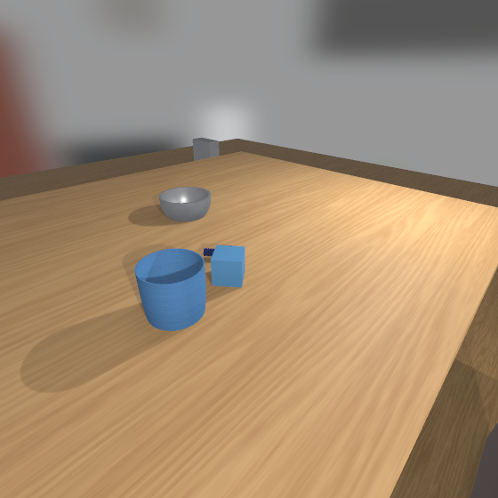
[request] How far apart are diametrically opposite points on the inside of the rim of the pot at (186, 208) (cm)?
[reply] Approximately 11.4 cm
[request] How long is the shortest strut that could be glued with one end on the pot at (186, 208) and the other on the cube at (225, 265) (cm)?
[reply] Approximately 20.9 cm
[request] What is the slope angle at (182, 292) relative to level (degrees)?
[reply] Approximately 90 degrees
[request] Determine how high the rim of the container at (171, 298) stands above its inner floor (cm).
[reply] Approximately 7.7 cm
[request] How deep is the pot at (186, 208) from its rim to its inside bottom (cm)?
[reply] Approximately 4.8 cm
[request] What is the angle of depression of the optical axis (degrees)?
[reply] Approximately 29 degrees
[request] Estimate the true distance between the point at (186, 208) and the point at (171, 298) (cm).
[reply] Approximately 35.2 cm
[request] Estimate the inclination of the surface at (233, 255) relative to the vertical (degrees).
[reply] Approximately 90 degrees
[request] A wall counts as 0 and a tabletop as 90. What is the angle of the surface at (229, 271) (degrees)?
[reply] Approximately 0 degrees
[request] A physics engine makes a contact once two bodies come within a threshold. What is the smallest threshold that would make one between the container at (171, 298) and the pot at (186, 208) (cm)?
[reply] Approximately 25.9 cm
